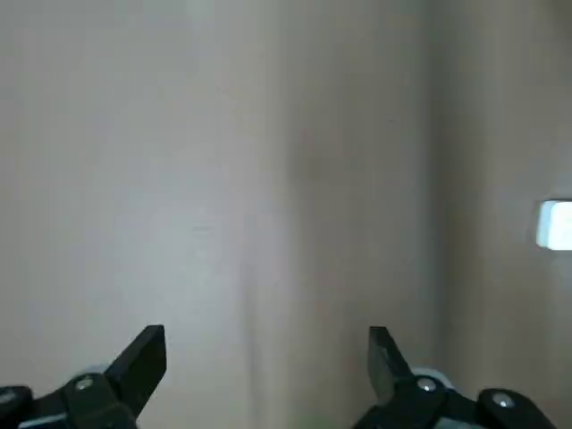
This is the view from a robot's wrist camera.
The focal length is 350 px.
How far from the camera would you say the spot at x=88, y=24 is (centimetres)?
50.5

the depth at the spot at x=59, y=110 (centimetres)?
51.7

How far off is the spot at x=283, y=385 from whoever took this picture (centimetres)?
62.0

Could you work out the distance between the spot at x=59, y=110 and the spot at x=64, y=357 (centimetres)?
40.0

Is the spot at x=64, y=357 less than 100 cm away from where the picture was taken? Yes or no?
Yes

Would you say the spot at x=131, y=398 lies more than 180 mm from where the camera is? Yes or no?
No

